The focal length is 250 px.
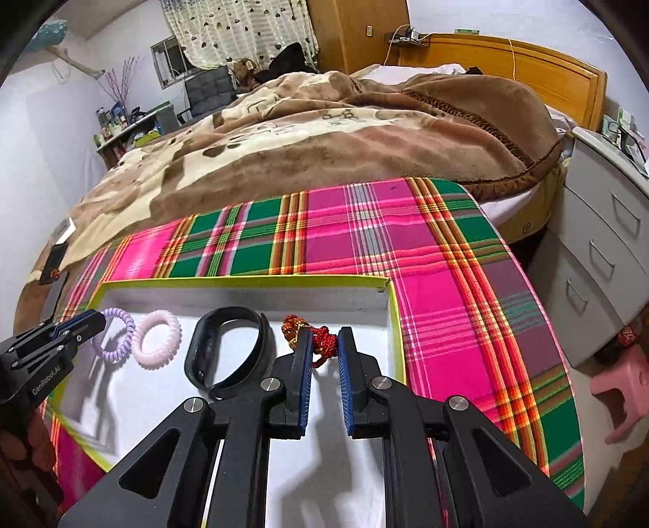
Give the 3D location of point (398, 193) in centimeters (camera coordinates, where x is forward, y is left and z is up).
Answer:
(24.8, -8.0, 8.5)

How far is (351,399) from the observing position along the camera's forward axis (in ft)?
0.225

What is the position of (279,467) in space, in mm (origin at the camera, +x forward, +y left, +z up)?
(104, 23, -105)

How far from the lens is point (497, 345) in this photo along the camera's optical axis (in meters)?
0.128

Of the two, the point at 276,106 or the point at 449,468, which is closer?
the point at 449,468

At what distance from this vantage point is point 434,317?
152 millimetres

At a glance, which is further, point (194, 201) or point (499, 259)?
point (194, 201)

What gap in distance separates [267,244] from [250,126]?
2.461 feet

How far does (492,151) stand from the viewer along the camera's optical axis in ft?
1.327

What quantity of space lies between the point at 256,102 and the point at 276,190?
0.864 metres

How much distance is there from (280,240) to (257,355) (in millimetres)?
119

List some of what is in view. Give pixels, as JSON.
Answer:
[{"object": "pale pink coil hair tie", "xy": [157, 339]}, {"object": "pink stool", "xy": [621, 386]}, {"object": "purple coil hair tie", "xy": [118, 339]}, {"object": "black band", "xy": [229, 349]}]

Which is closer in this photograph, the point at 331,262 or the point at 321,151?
the point at 331,262

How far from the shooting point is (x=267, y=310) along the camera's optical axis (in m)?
0.166

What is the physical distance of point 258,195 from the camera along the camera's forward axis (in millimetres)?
419

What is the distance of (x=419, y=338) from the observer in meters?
0.145

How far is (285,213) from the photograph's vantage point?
0.254 meters

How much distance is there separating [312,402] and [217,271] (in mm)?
145
